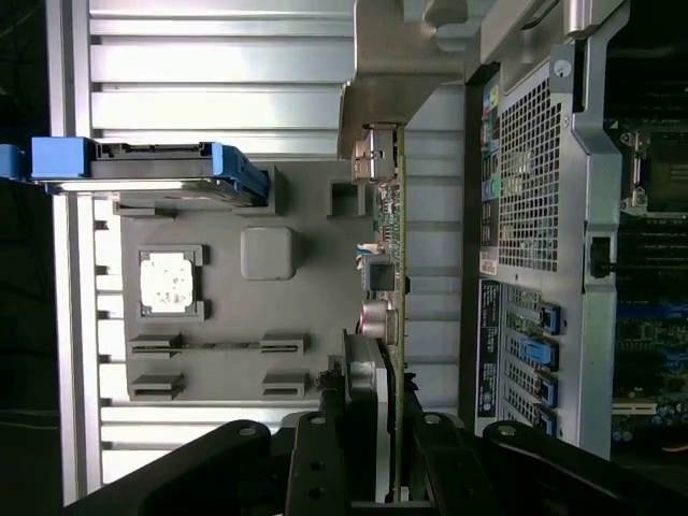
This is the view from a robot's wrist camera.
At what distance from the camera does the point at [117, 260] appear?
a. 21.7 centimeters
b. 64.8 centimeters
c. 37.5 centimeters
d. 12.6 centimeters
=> c
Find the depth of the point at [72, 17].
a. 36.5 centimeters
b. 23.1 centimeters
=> a
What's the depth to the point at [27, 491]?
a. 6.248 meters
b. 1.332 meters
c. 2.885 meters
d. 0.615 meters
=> b
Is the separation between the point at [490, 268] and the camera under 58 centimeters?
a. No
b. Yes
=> b
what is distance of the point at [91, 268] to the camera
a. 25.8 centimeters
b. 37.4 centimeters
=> b
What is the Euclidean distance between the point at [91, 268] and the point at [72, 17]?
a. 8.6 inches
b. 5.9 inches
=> a
